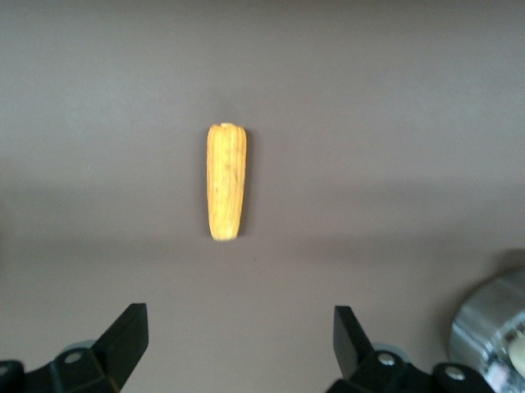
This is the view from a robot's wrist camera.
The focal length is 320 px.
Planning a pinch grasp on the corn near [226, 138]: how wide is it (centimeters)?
about 4.8 centimeters
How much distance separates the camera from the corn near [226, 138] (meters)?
about 0.402 meters
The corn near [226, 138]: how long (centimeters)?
about 15.6 centimeters
